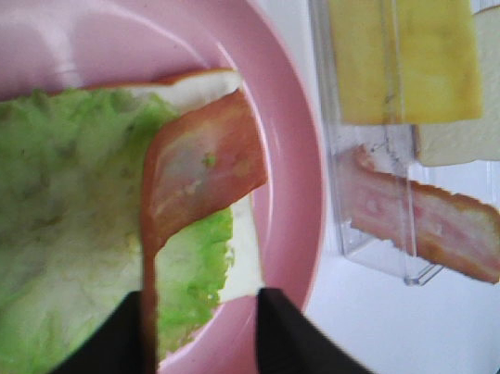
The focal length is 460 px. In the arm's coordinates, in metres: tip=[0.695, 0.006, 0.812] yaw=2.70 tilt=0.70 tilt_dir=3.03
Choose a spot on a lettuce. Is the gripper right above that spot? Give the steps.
Lettuce: pixel (24, 249)
Where the gripper would land: (108, 274)
Offset right in the image ≈ -0.028 m
Offset up in the image ≈ 0.013 m
Image right, in the arm's axes = (cos(yaw), sin(yaw)) = (cos(2.70), sin(2.70)) = (-0.904, 0.427)
Image up, in the arm's axes = (-sin(yaw), cos(yaw)) = (-0.427, -0.904)
Move = offset right × image right + offset up × image up = -0.028 × (-0.904, 0.427) + 0.013 × (-0.427, -0.904) = (0.020, -0.024) m
Goal = tip + move = (0.695, 0.006) + (0.020, -0.024) = (0.715, -0.018) m
Distance to move = √(0.020² + (-0.024)²) = 0.031 m
Lined up (within 0.02 m)? 0.031 ≥ 0.02, so no
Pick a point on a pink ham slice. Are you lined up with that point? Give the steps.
Pink ham slice: pixel (457, 227)
Where the gripper would land: (108, 274)
Offset right in the image ≈ 0.169 m
Offset up in the image ≈ 0.005 m
Image right, in the arm's axes = (cos(yaw), sin(yaw)) = (cos(2.70), sin(2.70)) = (-0.904, 0.427)
Image up, in the arm's axes = (-sin(yaw), cos(yaw)) = (-0.427, -0.904)
Move = offset right × image right + offset up × image up = 0.169 × (-0.904, 0.427) + 0.005 × (-0.427, -0.904) = (-0.155, 0.068) m
Goal = tip + move = (0.695, 0.006) + (-0.155, 0.068) = (0.540, 0.074) m
Distance to move = √((-0.155)² + 0.068²) = 0.169 m
Lined up (within 0.02 m)? 0.169 ≥ 0.02, so no
